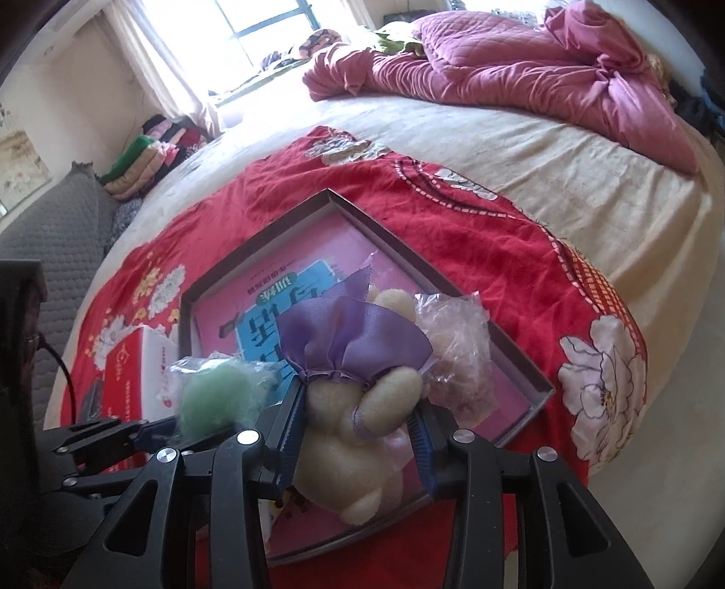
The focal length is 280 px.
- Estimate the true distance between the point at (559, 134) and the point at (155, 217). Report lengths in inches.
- 45.2 inches
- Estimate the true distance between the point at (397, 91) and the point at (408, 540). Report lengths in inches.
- 33.5 inches
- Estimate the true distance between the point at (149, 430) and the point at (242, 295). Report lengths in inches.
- 7.6 inches
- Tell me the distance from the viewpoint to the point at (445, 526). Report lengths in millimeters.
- 117 millimeters
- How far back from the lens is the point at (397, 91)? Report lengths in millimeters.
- 613 millimeters
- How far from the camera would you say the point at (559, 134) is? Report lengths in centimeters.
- 30.6 centimeters
